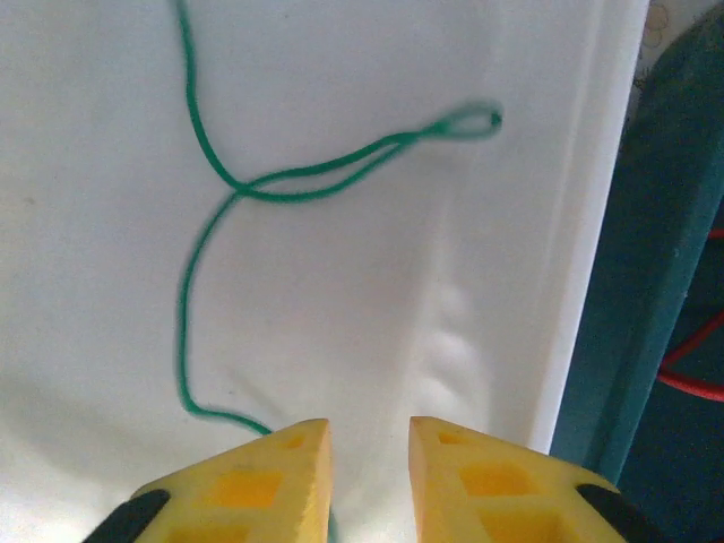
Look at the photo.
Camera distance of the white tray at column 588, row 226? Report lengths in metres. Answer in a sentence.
From the lens, the white tray at column 588, row 226 is about 0.149 m away.
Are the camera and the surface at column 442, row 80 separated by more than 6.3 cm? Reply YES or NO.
YES.
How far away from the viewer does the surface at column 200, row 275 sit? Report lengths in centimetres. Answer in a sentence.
Seen from the camera, the surface at column 200, row 275 lies at a depth of 14.4 cm.
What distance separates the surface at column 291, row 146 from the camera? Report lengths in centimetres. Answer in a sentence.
Looking through the camera, the surface at column 291, row 146 is about 14.6 cm away.
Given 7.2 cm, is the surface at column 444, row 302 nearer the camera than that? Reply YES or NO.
NO.
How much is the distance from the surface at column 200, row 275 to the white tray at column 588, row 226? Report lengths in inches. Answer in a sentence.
Taking depth into account, the surface at column 200, row 275 and the white tray at column 588, row 226 are 5.1 in apart.
